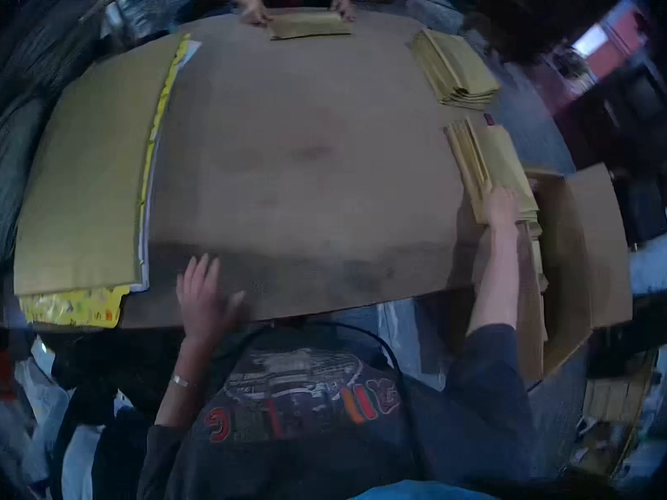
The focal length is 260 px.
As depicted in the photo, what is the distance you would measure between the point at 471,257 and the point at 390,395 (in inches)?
15.32

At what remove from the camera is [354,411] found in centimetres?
19.9

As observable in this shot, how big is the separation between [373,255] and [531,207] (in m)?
0.401

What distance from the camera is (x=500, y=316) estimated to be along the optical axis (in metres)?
0.329

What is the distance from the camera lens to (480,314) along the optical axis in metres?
0.352

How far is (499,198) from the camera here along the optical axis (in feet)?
1.376

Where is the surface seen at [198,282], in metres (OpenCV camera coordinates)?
(-0.214, 0.052, 0.366)

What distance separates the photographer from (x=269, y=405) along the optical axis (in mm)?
206

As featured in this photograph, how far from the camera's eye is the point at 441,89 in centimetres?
55.3

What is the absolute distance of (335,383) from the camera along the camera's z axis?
0.756ft

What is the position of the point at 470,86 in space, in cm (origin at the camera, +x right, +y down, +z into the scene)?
(38.3, -45.4, 52.8)

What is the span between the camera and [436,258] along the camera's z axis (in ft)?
1.591

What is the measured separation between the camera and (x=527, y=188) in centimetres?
48.0

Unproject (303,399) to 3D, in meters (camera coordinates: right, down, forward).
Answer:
(-0.028, 0.142, 0.212)
